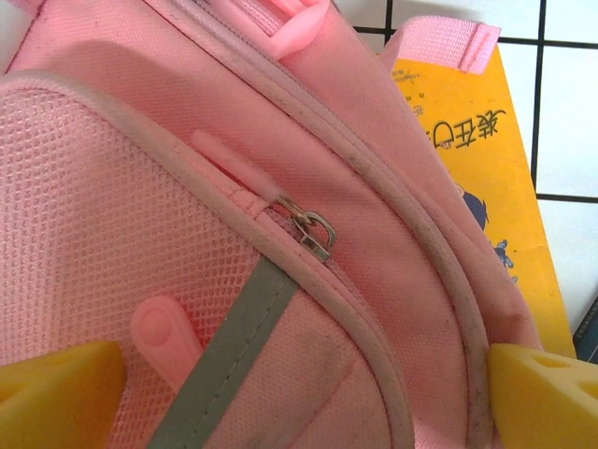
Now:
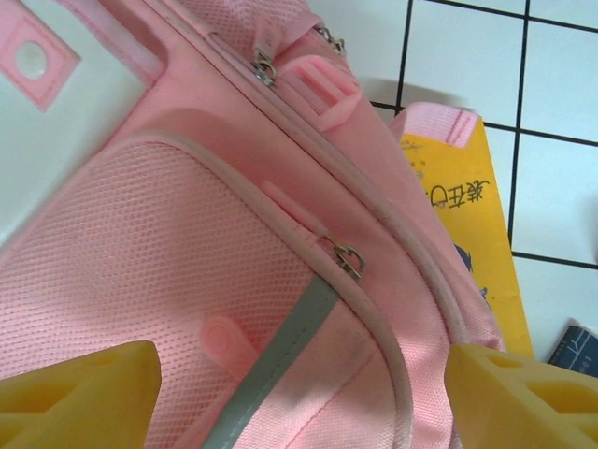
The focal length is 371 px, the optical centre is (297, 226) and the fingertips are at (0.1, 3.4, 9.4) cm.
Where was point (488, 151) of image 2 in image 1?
[503, 72]
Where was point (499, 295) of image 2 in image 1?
[522, 247]
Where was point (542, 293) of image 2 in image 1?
[577, 239]
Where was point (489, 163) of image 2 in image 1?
[504, 87]
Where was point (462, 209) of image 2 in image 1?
[473, 147]
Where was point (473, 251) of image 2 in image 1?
[488, 197]
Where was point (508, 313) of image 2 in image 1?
[534, 268]
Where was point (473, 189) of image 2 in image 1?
[485, 122]
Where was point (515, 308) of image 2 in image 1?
[542, 261]
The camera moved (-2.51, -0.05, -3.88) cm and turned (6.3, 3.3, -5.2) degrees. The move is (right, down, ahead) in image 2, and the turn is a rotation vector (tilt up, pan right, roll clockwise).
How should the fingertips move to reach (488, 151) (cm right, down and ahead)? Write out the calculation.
Match in image 1: (503, 72)
Lens distortion: small
Corrected for the turn = (503, 72) rotated by (-6.3, -3.3, 5.2) degrees = (480, 138)
Disparity in y = 138 − 151 = -13 px
Pixels from centre = 138 − 226 = -88 px
Depth = (focal length × move down − pixels from centre × move ahead) ÷ disparity = (371 × (-0.05) − (-88) × (-3.88)) ÷ (-13) = (-18.55 − 341.44) ÷ (-13) = -359.99 ÷ (-13) = 27.7 cm
Right of the camera ≈ 14.4 cm
Down from the camera ≈ -5.7 cm
Offset = (right, down, depth) − fingertips = (14.4, -5.7, 27.7) − (0.1, 3.4, 9.4) = (14.3, -9.1, 18.3) cm
If I closed now, would that point be between the fingertips? no
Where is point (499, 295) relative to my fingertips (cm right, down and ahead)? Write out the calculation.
Match in image 1: (522, 247)
Lens distortion: small
Corrected for the turn = (522, 247) rotated by (-6.3, -3.3, 5.2) degrees = (492, 306)
Disparity in y = 306 − 295 = 11 px
Pixels from centre = 306 − 226 = 80 px
Depth = (focal length × move down − pixels from centre × move ahead) ÷ disparity = (371 × (-0.05) − 80 × (-3.88)) ÷ 11 = (-18.55 − (-310.4)) ÷ 11 = 291.85 ÷ 11 = 26.5 cm
Right of the camera ≈ 14.6 cm
Down from the camera ≈ 4.9 cm
Offset = (right, down, depth) − fingertips = (14.6, 4.9, 26.5) − (0.1, 3.4, 9.4) = (14.5, 1.5, 17.1) cm
If I closed now, would that point be between the fingertips? no
